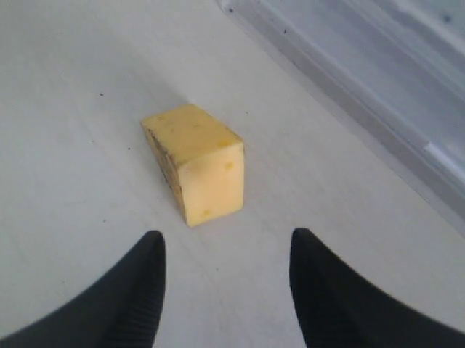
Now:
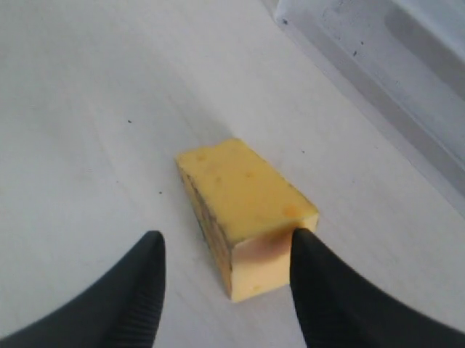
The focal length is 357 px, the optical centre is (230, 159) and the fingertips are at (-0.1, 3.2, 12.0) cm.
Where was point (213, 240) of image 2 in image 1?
[170, 175]
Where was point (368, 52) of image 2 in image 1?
[295, 29]
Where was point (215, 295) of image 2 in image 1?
[177, 224]
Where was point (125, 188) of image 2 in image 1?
[99, 146]
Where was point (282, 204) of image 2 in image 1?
[217, 140]
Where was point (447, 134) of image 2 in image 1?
[360, 90]
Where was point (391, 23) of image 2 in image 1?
[313, 4]
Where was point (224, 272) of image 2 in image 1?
[179, 199]
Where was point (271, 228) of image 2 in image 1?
[208, 154]
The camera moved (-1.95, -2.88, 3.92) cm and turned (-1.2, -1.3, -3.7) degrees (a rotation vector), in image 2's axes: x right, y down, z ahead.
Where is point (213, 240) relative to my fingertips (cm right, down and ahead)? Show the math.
Same point in image 1: (170, 175)
Lens distortion: small
Without the rotation = (170, 175) rotated by (1.2, 1.3, 3.7) degrees = (178, 164)
Parallax in y = 164 - 240 = -76 px
Pixels from centre = 164 - 159 = 5 px
Depth = (focal length * move down - pixels from centre * move ahead) / parallax = (357 * (-2.88) - 5 * 3.92) / (-76) = (-1028.16 - 19.6) / (-76) = -1047.76 / (-76) = 13.8 cm
Right of the camera = (x - centre x) * depth / focal length = (213 - 230) * 13.8 / 357 = -0.7 cm
Down from the camera = (y - centre y) * depth / focal length = (240 - 159) * 13.8 / 357 = 3.1 cm
From the fingertips = (right, down, depth) - fingertips = (-0.7, 3.1, 13.8) - (-0.1, 3.2, 12.0) = (-0.6, -0.1, 1.8) cm
Between the fingers? no
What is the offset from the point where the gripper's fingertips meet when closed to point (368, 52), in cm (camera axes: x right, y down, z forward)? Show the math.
Same point in image 1: (295, 29)
Lens distortion: small
Without the rotation = (295, 29) rotated by (1.2, 1.3, 3.7) degrees = (313, 25)
Parallax in x = 313 - 368 = -55 px
Pixels from centre = 313 - 230 = 83 px
Depth = (focal length * move right - pixels from centre * move ahead) / parallax = (357 * (-1.95) - 83 * 3.92) / (-55) = (-696.15 - 325.36) / (-55) = -1021.51 / (-55) = 18.6 cm
Right of the camera = (x - centre x) * depth / focal length = (368 - 230) * 18.6 / 357 = 7.2 cm
Down from the camera = (y - centre y) * depth / focal length = (52 - 159) * 18.6 / 357 = -5.6 cm
From the fingertips = (right, down, depth) - fingertips = (7.2, -5.6, 18.6) - (-0.1, 3.2, 12.0) = (7.3, -8.8, 6.6) cm
Between the fingers? no
